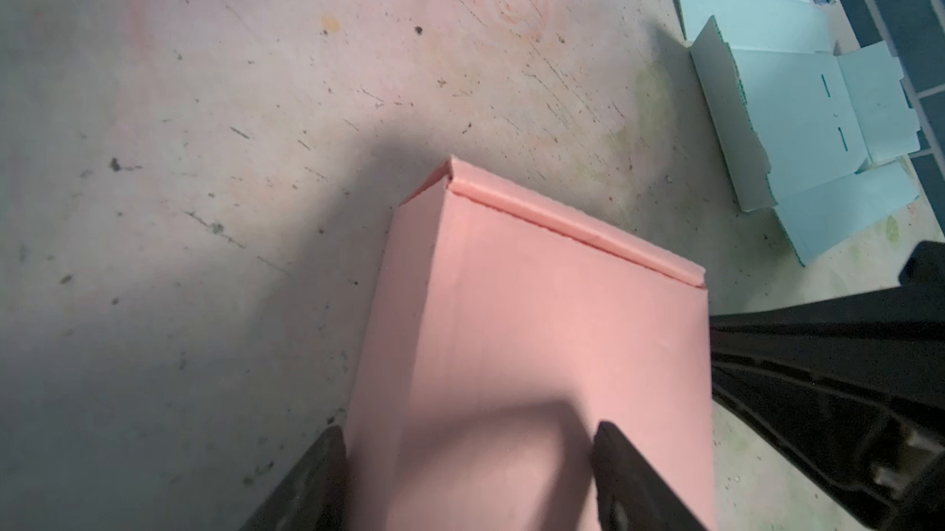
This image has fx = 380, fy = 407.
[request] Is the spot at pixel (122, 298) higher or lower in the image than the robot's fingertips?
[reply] The spot at pixel (122, 298) is higher in the image.
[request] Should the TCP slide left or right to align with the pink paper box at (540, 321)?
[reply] Right!
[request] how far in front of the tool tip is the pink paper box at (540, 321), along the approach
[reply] Still 0.6 in.
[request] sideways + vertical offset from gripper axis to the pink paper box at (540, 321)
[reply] Shift 0.8 in to the right and 0.9 in up.
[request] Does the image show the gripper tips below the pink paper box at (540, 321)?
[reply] Yes.
